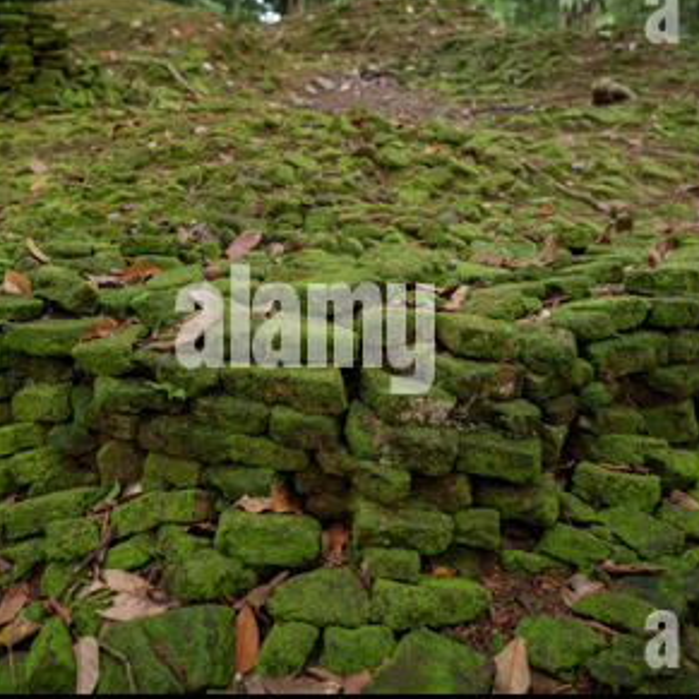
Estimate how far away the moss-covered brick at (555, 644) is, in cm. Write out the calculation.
Edge pixels: (515, 632), (606, 642)
Actual size ≈ 27.0 cm
Apparent size = √((606 − 515)² + (642 − 632)²) = 92 px
Focal length ≈ 630 px
Depth = focal length × actual size ÷ apparent size = 630 × 27.0 ÷ 92 = 184.9 cm
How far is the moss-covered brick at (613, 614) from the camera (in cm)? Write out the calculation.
Edge pixels: (572, 604), (644, 630)
Actual size ≈ 23.9 cm
Apparent size = √((644 − 572)² + (630 − 604)²) = 77 px
Depth = focal length × actual size ÷ apparent size = 630 × 23.9 ÷ 77 = 195.5 cm
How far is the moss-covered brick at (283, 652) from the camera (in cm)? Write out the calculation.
Edge pixels: (254, 669), (319, 629)
Actual size ≈ 22.5 cm
Apparent size = √((319 − 254)² + (669 − 629)²) = 76 px
Depth = focal length × actual size ÷ apparent size = 630 × 22.5 ÷ 76 = 186.5 cm
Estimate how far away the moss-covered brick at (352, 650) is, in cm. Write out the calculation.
Edge pixels: (320, 651), (393, 648)
Actual size ≈ 21.6 cm
Apparent size = √((393 − 320)² + (651 − 648)²) = 73 px
Depth = focal length × actual size ÷ apparent size = 630 × 21.6 ÷ 73 = 186.4 cm
